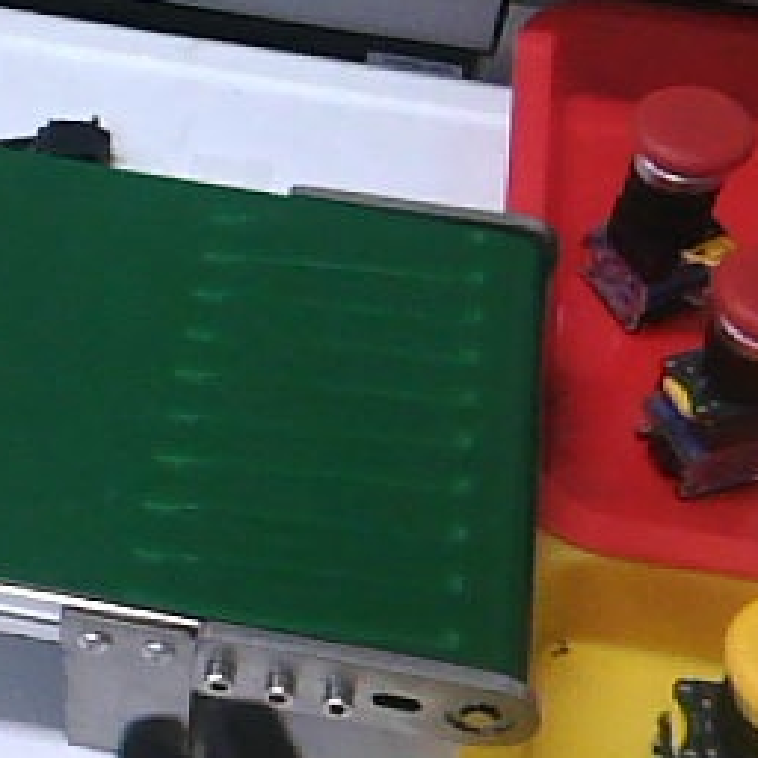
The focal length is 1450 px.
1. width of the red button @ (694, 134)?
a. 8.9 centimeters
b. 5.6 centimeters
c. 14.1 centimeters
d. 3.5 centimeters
d.
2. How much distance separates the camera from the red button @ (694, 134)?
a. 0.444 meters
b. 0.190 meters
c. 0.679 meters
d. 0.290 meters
a.
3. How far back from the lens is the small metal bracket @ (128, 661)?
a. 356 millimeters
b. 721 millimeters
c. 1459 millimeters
a.
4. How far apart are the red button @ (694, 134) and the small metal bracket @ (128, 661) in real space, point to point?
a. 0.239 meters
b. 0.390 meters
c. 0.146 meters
a.
